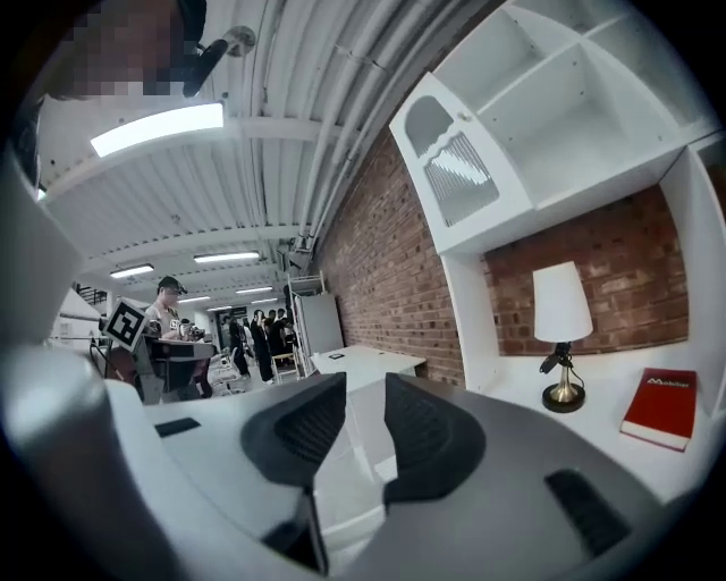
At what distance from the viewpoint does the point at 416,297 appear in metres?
1.08

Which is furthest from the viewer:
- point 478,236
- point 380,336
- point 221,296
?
point 221,296

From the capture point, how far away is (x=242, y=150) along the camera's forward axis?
1.25 meters

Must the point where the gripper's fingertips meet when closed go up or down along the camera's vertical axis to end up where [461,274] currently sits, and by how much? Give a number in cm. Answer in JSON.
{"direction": "up", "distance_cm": 10.7}

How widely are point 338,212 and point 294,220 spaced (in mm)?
1132

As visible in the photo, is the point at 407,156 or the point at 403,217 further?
the point at 403,217

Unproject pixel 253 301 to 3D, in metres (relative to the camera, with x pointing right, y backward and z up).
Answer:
(-3.360, -4.623, -0.344)

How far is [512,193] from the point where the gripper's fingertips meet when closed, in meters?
0.47

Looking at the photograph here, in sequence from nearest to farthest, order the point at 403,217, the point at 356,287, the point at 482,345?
the point at 482,345
the point at 403,217
the point at 356,287

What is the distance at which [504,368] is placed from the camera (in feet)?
1.74

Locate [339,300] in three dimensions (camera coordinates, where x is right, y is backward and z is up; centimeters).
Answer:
(-37.7, -254.6, -15.5)

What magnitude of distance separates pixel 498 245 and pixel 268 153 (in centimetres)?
221.4

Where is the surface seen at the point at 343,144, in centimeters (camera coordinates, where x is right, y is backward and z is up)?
(-18.3, -118.5, 123.3)

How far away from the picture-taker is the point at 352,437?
3.433 ft

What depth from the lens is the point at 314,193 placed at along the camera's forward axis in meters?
2.02

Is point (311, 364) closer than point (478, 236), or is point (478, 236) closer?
point (478, 236)

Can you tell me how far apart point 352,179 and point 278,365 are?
306.9cm

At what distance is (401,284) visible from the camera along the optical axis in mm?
1216

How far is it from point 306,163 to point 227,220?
1.71m

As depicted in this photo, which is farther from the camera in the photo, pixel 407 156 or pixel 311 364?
pixel 311 364

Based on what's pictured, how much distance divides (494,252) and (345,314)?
2.02 metres

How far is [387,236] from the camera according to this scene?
1282mm

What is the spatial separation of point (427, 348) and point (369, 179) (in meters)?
1.48

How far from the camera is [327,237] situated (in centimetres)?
276.6

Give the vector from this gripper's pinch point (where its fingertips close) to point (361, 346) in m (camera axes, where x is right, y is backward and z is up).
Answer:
(-0.034, -1.855, -0.620)

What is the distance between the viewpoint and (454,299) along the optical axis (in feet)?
1.62

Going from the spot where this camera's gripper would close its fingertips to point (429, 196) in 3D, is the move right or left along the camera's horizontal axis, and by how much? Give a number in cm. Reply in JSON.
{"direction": "right", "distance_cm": 22.1}
